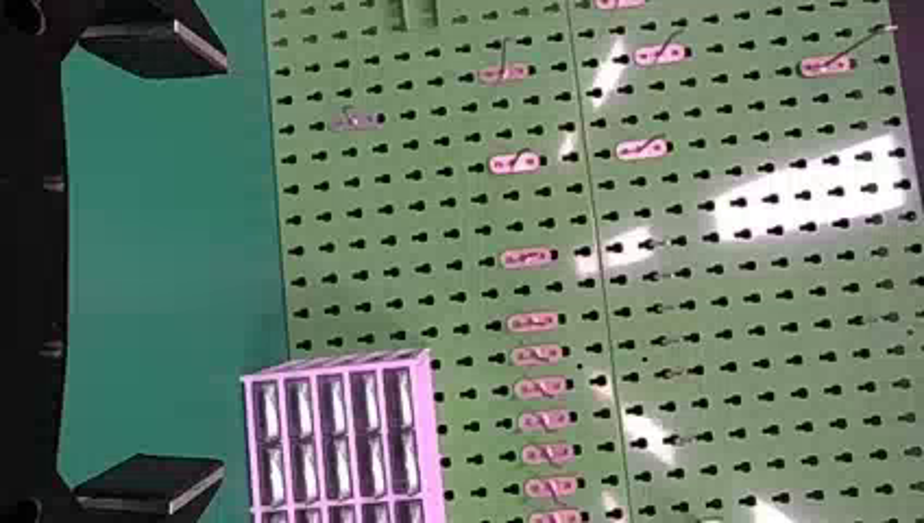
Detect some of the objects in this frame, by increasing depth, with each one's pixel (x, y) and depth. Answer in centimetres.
- pink plastic drawer cabinet: [343, 439], 57.0 cm
- pink pegboard hook: [556, 489], 70.5 cm
- pink pegboard hook: [558, 454], 70.9 cm
- pink pegboard hook: [552, 419], 71.3 cm
- pink pegboard hook: [550, 386], 71.6 cm
- pink pegboard hook: [545, 354], 71.9 cm
- green pegboard: [652, 266], 72.1 cm
- pink pegboard hook: [541, 321], 72.2 cm
- pink pegboard hook: [842, 62], 72.7 cm
- pink pegboard hook: [541, 256], 73.0 cm
- pink pegboard hook: [657, 147], 73.2 cm
- pink pegboard hook: [524, 162], 73.6 cm
- pink pegboard hook: [502, 73], 73.9 cm
- pink pegboard hook: [667, 53], 74.3 cm
- pink pegboard hook: [349, 120], 75.6 cm

